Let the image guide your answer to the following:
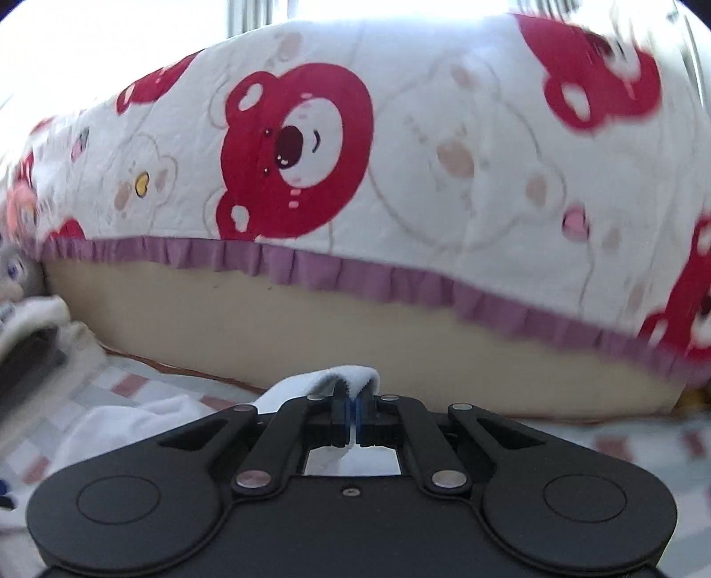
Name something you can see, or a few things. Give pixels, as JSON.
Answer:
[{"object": "white garment", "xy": [360, 376]}]

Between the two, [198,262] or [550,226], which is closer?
[550,226]

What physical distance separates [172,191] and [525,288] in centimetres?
46.9

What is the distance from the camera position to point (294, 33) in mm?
312

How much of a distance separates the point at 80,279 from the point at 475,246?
748mm

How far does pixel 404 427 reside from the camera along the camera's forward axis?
0.267 ft

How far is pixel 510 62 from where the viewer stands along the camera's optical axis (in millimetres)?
257

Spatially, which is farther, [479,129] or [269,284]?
[269,284]

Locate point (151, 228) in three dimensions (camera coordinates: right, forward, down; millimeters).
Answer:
(-297, 432, -120)

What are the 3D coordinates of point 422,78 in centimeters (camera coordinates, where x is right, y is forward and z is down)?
(8.0, 28.9, -24.4)

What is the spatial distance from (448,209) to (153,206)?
1.338 feet

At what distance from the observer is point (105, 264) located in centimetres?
50.6

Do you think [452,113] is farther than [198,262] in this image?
No

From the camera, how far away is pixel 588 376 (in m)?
0.356

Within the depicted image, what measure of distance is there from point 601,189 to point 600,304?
0.133m

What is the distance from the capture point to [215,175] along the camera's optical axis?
1.244 ft

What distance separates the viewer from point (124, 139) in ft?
1.342

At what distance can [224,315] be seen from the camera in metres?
0.461
